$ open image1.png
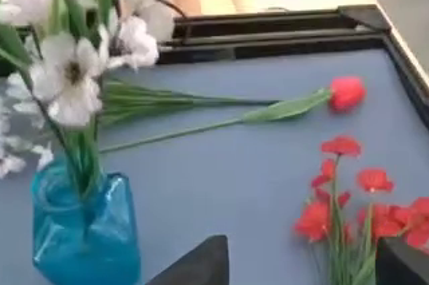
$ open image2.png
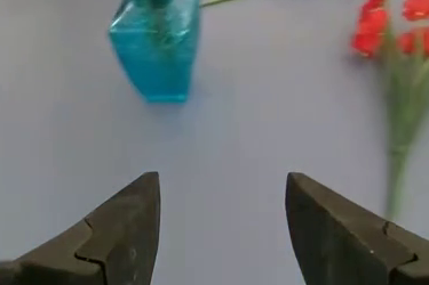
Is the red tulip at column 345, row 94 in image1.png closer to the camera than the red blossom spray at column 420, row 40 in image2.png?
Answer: no
